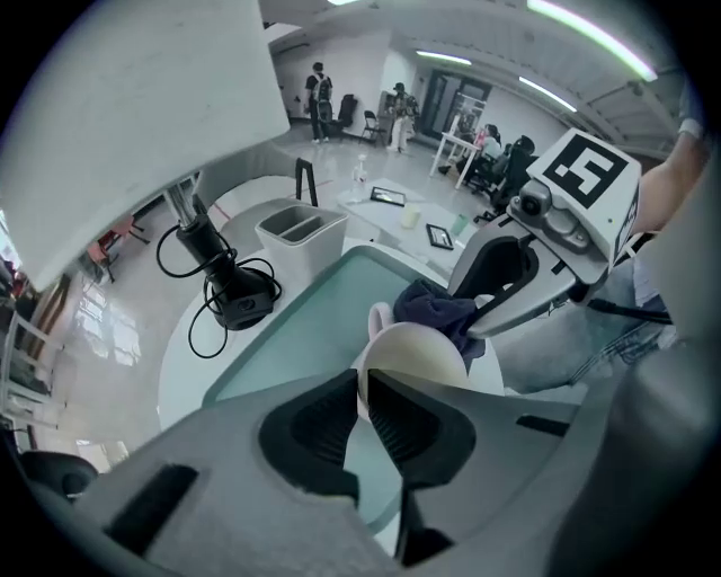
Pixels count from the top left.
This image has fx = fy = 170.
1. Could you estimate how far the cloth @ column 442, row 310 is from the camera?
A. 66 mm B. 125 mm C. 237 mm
B
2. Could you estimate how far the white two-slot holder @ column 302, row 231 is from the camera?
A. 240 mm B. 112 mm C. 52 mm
A
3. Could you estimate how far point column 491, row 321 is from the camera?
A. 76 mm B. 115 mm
B
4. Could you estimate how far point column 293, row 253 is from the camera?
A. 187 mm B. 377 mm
A
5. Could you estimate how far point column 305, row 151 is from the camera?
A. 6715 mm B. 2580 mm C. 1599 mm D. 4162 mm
B
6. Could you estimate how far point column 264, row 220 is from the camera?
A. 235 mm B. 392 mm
A
